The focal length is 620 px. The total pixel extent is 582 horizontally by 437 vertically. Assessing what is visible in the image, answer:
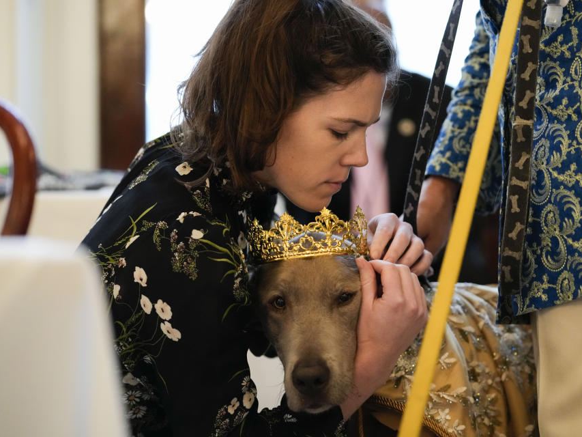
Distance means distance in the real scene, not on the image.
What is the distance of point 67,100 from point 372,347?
149 inches

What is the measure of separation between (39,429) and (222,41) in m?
0.83

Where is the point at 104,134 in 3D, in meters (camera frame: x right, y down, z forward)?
(-1.29, -0.58, 4.35)

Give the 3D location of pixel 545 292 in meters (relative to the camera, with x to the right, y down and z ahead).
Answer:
(0.42, 0.12, 1.01)

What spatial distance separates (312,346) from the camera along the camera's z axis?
1086 mm

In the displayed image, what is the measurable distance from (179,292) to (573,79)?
0.72m

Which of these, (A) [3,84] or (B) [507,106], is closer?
(B) [507,106]

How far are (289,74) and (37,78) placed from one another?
357 cm

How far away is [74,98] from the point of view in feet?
14.2

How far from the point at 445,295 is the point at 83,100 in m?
4.01

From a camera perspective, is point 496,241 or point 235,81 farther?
point 496,241

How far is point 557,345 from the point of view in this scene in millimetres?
1015

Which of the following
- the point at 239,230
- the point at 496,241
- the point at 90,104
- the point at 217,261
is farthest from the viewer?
the point at 90,104

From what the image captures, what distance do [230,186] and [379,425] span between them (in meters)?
0.54

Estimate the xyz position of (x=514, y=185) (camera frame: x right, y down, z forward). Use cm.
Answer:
(36, -5, 101)

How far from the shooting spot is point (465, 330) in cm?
127

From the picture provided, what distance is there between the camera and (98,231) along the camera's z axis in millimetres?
1107

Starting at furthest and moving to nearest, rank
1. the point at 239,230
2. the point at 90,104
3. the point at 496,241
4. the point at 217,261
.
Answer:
the point at 90,104
the point at 496,241
the point at 239,230
the point at 217,261

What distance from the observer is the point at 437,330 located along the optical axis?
2.52 ft

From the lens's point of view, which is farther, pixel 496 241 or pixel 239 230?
pixel 496 241

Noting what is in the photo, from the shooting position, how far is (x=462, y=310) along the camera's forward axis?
1.32 metres

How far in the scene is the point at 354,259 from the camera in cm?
121

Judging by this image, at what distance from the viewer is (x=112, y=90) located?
431cm
